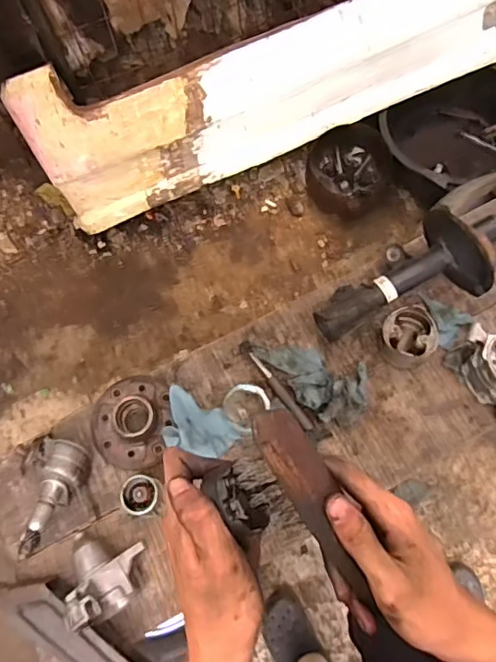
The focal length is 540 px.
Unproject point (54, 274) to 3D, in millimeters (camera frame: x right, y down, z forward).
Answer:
(-544, -161, 1502)

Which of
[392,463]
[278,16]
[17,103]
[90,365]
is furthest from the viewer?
[278,16]

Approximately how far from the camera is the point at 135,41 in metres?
1.424

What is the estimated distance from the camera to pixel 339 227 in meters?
1.556

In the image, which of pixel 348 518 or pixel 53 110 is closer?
pixel 348 518

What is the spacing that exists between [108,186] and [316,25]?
0.662 meters

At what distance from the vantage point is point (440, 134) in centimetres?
158.4

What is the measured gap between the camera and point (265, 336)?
0.943 meters

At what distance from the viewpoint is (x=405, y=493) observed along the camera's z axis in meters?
1.332

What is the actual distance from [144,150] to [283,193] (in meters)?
0.455

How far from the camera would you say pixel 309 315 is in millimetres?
951

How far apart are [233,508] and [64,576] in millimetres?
588

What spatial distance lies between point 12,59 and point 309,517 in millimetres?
1326

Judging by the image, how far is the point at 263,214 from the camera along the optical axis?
5.140 ft

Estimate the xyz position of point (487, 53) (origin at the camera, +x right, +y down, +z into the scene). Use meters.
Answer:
(0.687, -0.798, 1.507)

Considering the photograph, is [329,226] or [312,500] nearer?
[312,500]

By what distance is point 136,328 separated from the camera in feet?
4.805

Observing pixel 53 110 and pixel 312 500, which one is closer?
pixel 312 500

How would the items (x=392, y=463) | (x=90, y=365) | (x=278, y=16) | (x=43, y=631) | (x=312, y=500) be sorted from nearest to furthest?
(x=312, y=500), (x=43, y=631), (x=392, y=463), (x=90, y=365), (x=278, y=16)

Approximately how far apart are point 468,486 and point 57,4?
1502 millimetres

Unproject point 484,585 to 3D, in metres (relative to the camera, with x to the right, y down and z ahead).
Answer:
(0.522, 0.560, 1.268)

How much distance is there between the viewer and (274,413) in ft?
1.083

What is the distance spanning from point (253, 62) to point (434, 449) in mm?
986
